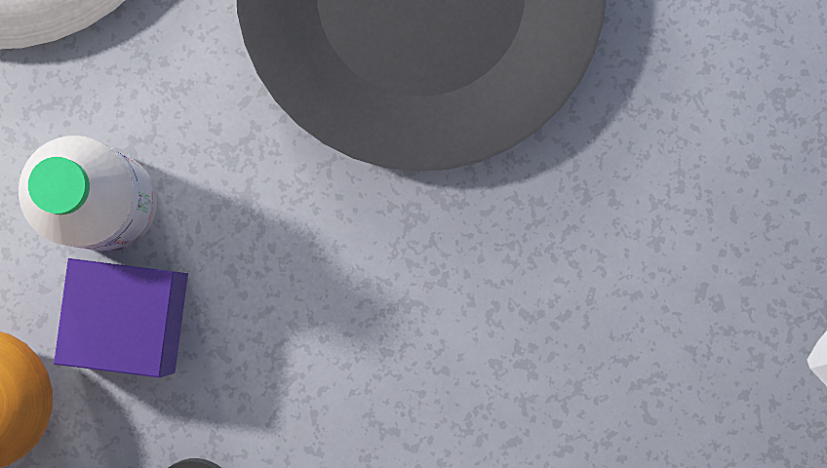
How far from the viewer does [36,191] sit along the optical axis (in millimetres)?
848

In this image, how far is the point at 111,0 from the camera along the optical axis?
3.201 feet

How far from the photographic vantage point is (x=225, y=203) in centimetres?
99.2

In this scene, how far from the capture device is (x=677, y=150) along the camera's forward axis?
0.994m

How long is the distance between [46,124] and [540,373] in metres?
0.340

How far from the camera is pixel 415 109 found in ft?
3.239

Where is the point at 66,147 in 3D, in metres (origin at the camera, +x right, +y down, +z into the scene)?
(-0.189, -0.047, 0.881)

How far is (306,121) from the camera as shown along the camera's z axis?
971mm

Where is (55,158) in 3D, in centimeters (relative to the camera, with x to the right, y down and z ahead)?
(-18.8, -4.0, 84.9)

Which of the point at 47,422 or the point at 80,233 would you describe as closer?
the point at 80,233

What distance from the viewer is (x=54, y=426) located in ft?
3.235

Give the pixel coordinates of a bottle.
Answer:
(87, 195)

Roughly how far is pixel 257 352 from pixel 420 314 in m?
0.102

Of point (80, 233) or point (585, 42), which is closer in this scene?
point (80, 233)

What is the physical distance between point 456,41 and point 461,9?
2.0 centimetres

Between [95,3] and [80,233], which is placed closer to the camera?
[80,233]

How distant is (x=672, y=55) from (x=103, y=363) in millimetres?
390

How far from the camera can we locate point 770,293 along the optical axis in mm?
990
